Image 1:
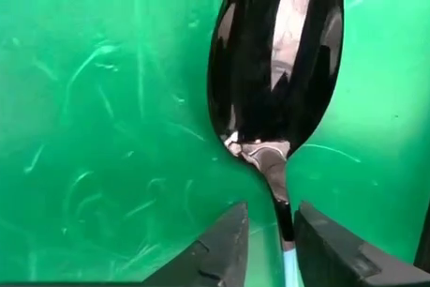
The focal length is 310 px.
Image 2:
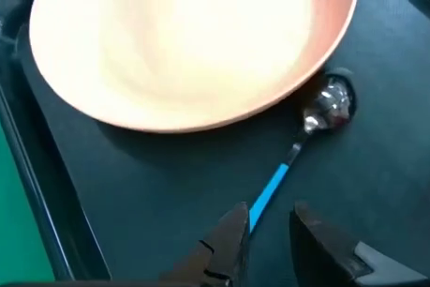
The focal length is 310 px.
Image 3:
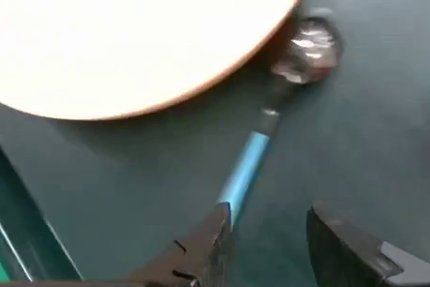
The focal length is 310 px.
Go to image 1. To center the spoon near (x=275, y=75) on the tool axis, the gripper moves one millimetre left and forty-nine millimetres up.
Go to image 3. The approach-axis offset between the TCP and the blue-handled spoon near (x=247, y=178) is fifty-three millimetres.
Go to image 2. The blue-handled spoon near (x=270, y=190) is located eighty-four millimetres from the end effector's fingertips.
